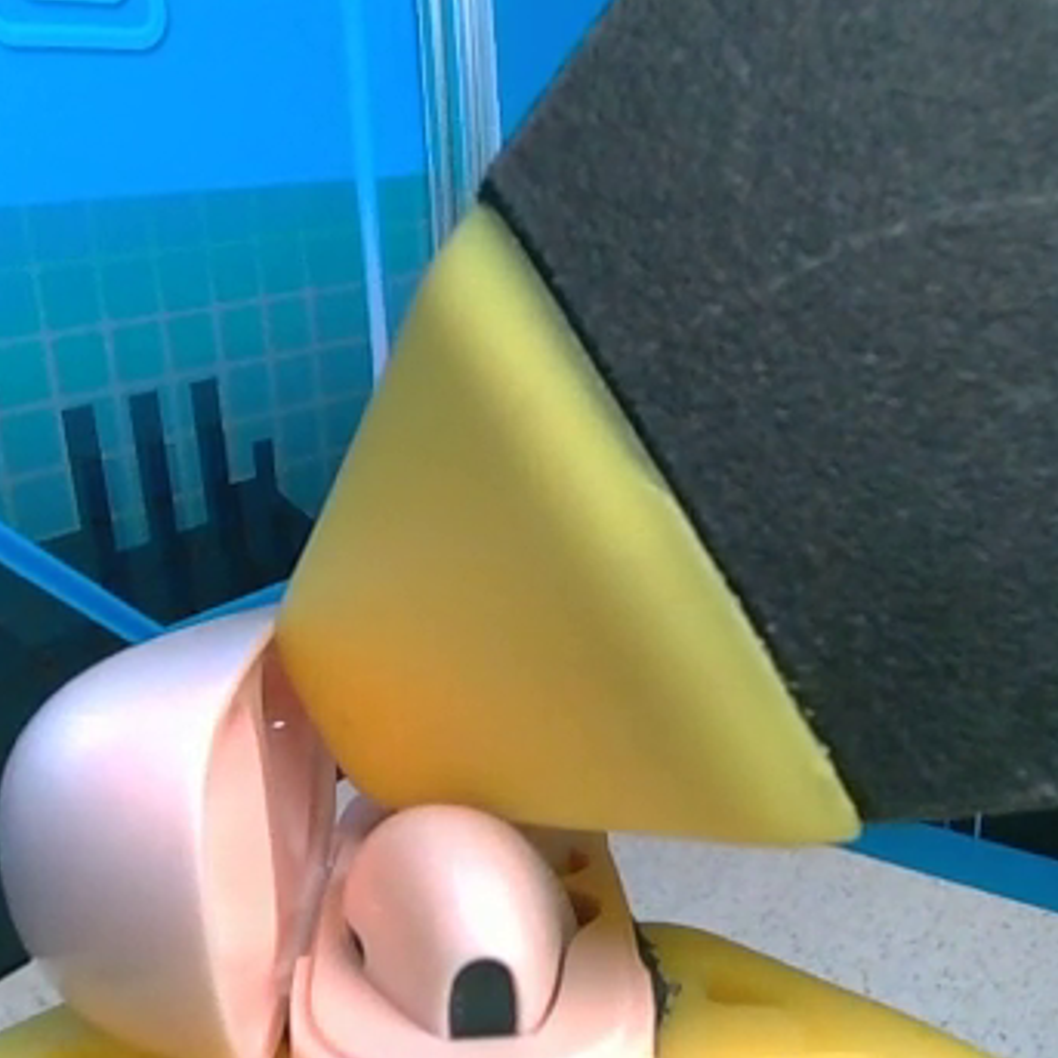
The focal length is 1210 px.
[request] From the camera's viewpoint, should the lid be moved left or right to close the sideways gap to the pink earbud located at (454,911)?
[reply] right
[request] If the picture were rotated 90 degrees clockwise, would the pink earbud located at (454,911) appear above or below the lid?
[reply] below
